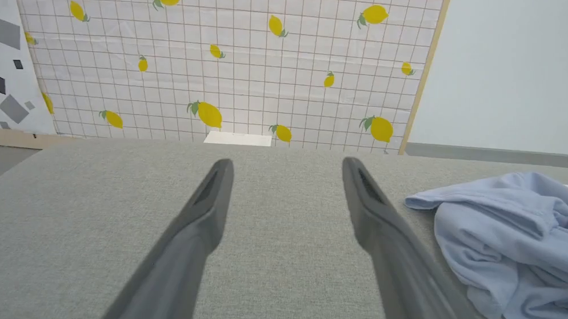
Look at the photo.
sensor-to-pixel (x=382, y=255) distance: 2.9 inches
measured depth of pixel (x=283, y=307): 8.3 inches
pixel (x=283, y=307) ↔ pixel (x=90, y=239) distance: 7.3 inches
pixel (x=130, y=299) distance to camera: 2.2 inches
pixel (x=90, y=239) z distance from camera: 9.9 inches
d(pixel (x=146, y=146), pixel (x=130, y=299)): 16.2 inches
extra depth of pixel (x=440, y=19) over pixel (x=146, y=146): 13.7 inches
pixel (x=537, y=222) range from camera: 8.5 inches
